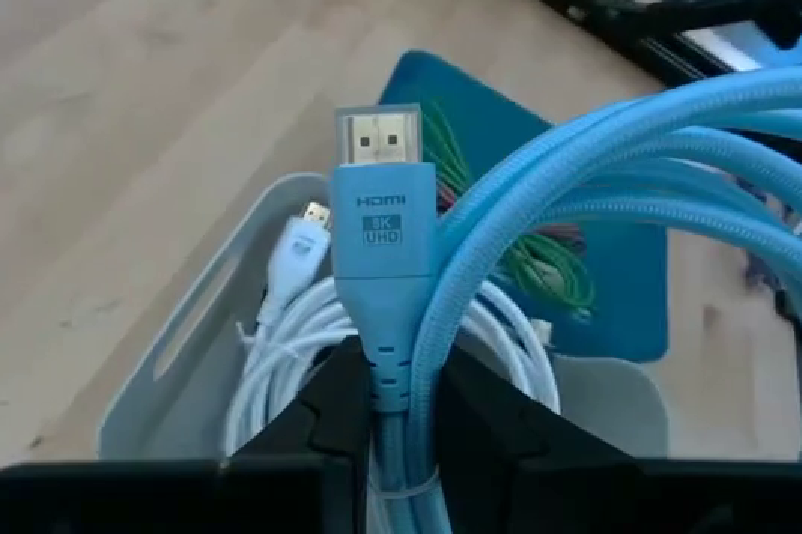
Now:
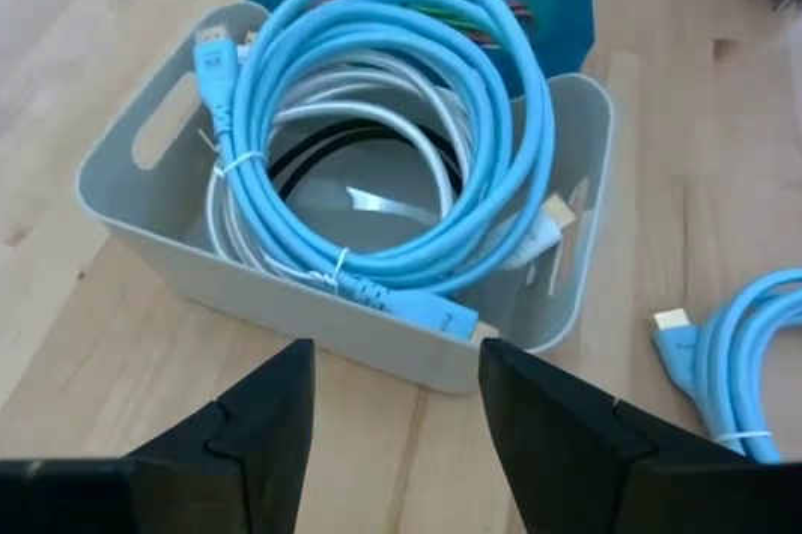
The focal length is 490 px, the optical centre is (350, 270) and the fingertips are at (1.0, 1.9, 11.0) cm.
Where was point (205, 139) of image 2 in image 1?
[239, 329]
